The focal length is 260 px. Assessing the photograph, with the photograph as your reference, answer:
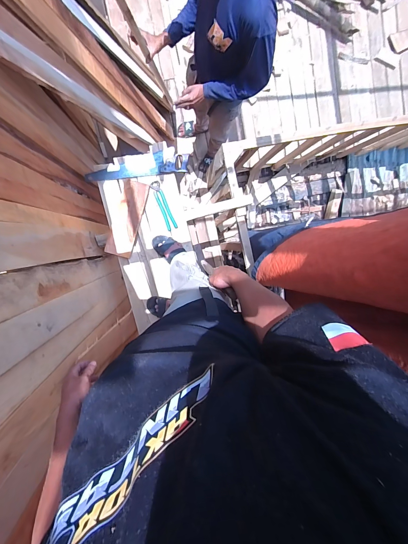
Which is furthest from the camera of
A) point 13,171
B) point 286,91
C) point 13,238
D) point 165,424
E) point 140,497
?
point 286,91

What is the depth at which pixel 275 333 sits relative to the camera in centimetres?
36.8

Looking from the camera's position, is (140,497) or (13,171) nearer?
(140,497)

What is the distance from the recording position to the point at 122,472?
0.761 feet

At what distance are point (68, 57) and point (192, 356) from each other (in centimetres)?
102.9

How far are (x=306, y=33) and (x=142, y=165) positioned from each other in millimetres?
1927

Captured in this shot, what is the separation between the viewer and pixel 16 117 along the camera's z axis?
83.4cm

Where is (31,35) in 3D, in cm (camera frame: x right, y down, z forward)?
(-56.1, -76.9, 85.5)

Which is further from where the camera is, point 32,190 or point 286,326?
point 32,190

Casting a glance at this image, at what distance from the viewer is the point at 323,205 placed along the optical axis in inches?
104.46

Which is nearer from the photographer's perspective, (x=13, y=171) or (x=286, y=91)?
(x=13, y=171)

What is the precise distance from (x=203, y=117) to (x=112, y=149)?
0.722 meters

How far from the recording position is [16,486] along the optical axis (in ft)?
1.653

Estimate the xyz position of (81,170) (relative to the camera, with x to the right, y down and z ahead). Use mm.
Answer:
(-603, -497, 1294)

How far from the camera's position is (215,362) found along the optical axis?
0.282 m

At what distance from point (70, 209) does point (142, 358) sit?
0.973m

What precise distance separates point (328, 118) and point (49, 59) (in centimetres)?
191.5

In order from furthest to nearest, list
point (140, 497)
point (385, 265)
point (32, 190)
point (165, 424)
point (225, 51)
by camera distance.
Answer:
point (225, 51) > point (32, 190) > point (385, 265) > point (165, 424) > point (140, 497)

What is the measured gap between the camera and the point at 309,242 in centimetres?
80.3

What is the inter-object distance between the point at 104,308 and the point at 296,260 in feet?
2.756

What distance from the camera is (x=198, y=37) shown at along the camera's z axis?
104.4 centimetres

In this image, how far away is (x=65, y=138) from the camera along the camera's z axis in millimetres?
1240

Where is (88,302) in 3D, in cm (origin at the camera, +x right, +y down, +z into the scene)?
(-46.0, 12.0, 104.9)
